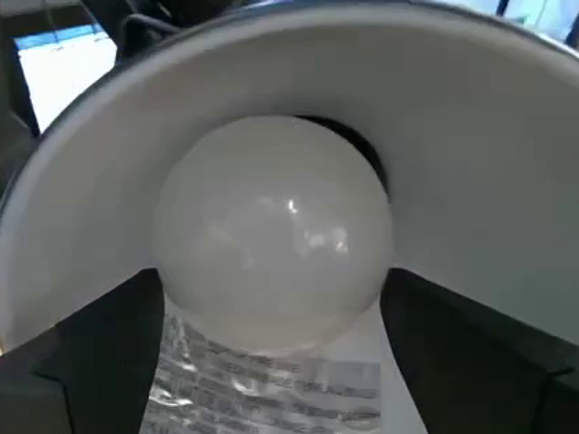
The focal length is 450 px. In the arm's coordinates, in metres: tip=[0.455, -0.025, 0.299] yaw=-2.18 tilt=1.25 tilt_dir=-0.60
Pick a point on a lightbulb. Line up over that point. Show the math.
Lightbulb: at (273, 225)
Spot straight below the gripper: (277, 289)
Gap right in the picture ~ -0.002 m
Gap up in the picture ~ -0.001 m
Picture right, in the arm's axes = (cos(yaw), sin(yaw)) = (cos(-2.18), sin(-2.18)) = (-0.572, -0.820)
Picture up, in the arm's axes = (-sin(yaw), cos(yaw)) = (0.820, -0.572)
Move = gap right * picture right + gap up * picture up = -0.002 * (-0.572, -0.820) + (-0.001) * (0.820, -0.572) = (0.000, 0.002) m
Target = tip + move = (0.455, -0.025) + (0.000, 0.002) = (0.455, -0.023) m
Length of the move = sqrt(0.000**2 + 0.002**2) = 0.002 m
Already lined up (within 0.02 m)? 0.002 < 0.02, so yes
